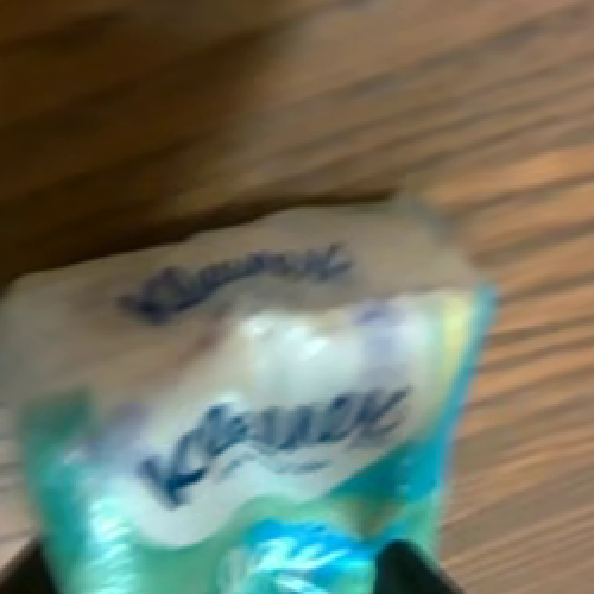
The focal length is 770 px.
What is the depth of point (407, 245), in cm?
8.9
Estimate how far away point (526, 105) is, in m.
0.094
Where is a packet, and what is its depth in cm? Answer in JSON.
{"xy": [236, 371], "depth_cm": 7.5}
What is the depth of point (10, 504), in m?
0.114
